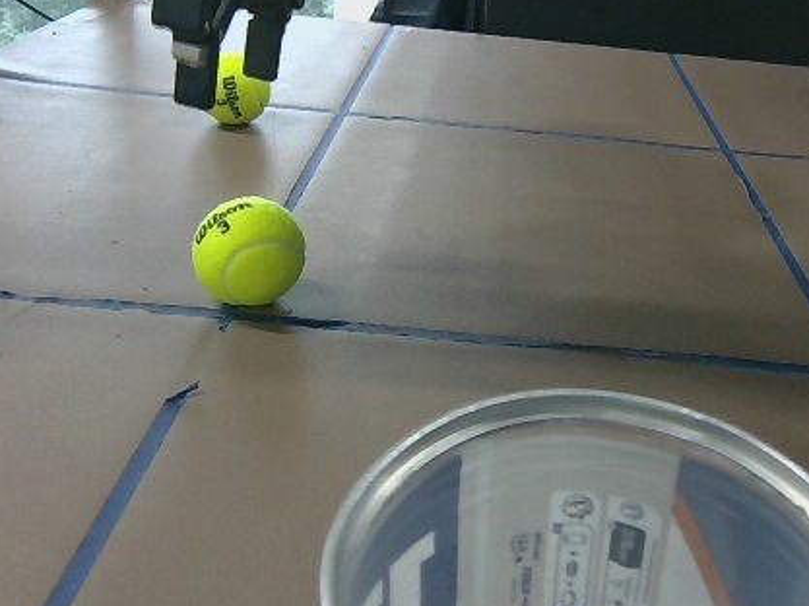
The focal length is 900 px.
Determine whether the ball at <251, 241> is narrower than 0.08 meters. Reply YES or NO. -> YES
